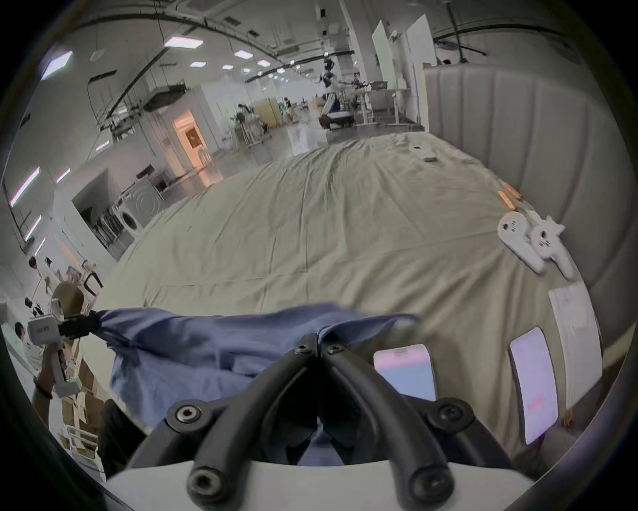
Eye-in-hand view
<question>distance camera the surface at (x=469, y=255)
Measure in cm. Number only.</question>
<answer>25.2</answer>
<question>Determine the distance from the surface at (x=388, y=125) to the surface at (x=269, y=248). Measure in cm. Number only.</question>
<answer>368.0</answer>
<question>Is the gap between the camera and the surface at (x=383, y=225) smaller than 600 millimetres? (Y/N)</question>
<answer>Y.</answer>
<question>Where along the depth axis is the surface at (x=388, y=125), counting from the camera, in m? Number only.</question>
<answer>2.809</answer>
